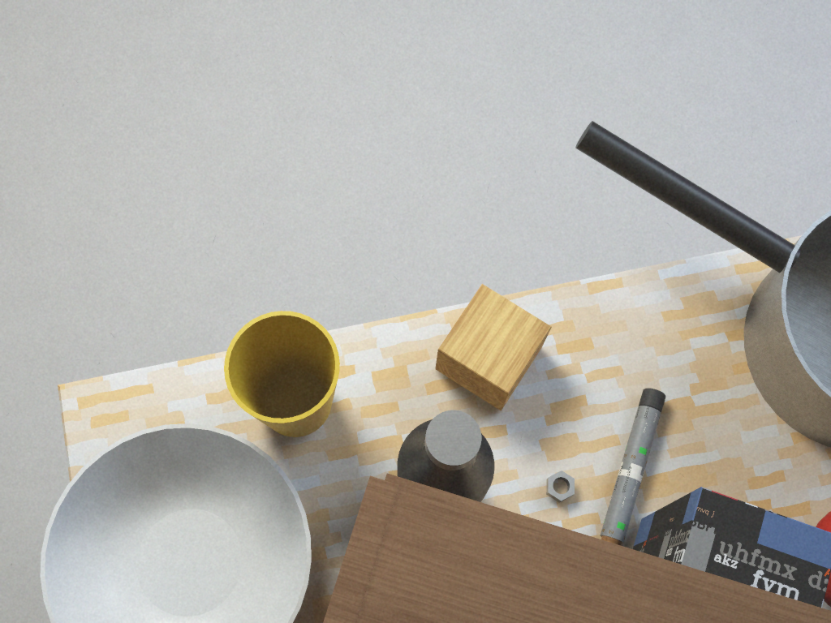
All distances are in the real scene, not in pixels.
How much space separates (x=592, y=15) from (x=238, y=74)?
52.2 centimetres

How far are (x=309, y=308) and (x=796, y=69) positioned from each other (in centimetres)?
78.5

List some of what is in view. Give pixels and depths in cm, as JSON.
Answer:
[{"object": "marker", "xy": [633, 466], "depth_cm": 80.7}, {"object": "bowl", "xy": [177, 534], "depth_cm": 80.1}]

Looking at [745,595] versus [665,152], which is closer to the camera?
[745,595]

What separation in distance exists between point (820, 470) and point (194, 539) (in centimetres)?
46.3

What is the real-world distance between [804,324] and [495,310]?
0.249 metres

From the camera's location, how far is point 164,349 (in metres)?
1.472

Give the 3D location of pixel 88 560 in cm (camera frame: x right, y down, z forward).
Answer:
(-22.9, 17.5, 77.8)

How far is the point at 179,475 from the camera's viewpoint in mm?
803

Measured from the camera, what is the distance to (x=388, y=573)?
1.632ft

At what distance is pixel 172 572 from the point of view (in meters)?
0.793

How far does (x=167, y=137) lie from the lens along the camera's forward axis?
1562 millimetres

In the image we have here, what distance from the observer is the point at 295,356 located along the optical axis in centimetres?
81.0

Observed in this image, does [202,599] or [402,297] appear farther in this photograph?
[402,297]

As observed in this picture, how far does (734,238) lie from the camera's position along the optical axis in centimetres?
77.7

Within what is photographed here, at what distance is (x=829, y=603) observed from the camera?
76.3 cm

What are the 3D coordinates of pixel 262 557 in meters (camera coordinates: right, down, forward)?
(-0.109, 0.176, 0.793)

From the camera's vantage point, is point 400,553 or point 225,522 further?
point 225,522
